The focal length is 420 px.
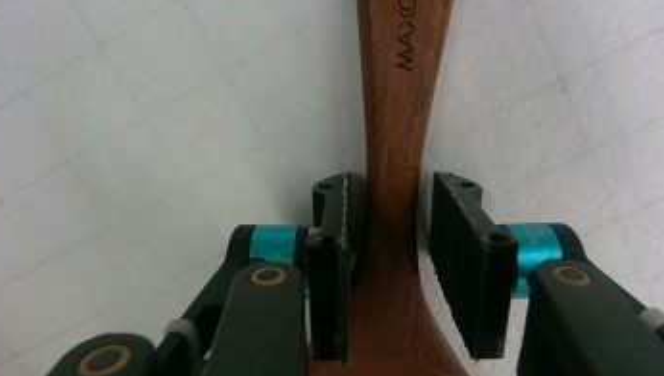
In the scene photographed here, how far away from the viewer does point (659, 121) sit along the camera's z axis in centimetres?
9.7

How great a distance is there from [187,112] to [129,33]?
0.074ft

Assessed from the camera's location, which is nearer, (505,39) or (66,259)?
(505,39)

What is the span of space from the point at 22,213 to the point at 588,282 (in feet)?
0.43

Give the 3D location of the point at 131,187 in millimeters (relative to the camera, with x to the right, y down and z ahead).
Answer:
(-52, 0, 110)

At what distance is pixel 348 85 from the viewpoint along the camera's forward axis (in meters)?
0.10

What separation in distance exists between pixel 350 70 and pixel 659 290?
3.90 inches

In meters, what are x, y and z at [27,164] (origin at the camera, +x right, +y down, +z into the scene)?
(-0.079, -0.006, 0.111)

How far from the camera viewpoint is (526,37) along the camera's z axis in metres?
0.10

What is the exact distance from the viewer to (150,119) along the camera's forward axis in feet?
0.35

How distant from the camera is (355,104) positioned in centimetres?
10.2

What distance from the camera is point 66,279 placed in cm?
11.7

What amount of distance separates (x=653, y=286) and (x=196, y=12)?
13.5cm

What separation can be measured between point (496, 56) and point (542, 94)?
15 millimetres

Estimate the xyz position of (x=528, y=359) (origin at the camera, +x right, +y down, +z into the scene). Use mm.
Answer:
(31, 27, 63)

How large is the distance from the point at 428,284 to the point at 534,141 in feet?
0.14

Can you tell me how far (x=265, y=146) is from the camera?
0.346 feet

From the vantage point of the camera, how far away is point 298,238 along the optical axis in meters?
0.07

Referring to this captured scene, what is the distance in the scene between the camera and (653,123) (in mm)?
97
